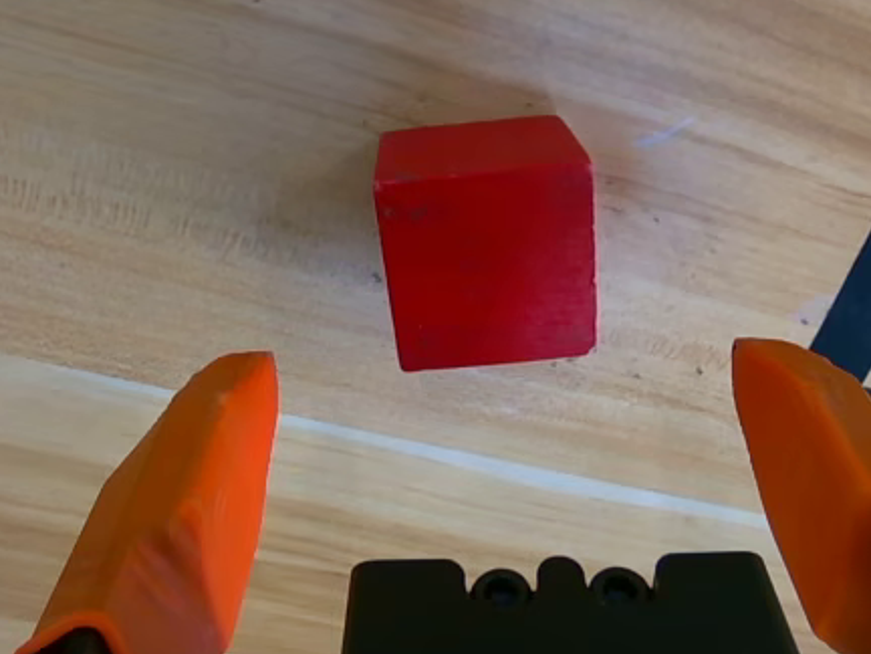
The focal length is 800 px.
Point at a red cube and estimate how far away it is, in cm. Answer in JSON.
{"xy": [484, 204], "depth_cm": 14.4}
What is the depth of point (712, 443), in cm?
22.0
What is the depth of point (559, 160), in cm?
14.5
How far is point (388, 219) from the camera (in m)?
0.144
